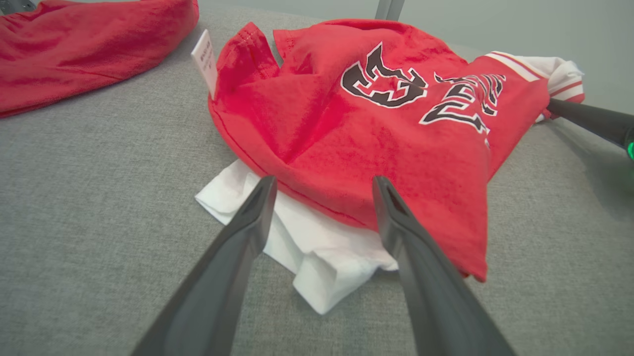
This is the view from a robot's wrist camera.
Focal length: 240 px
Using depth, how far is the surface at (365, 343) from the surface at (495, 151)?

A straight line from the surface at (365, 343) to the surface at (495, 151) would be 0.163 m long.

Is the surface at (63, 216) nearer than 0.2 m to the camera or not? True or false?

true

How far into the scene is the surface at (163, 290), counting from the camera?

The photo places the surface at (163, 290) at a depth of 0.116 m.

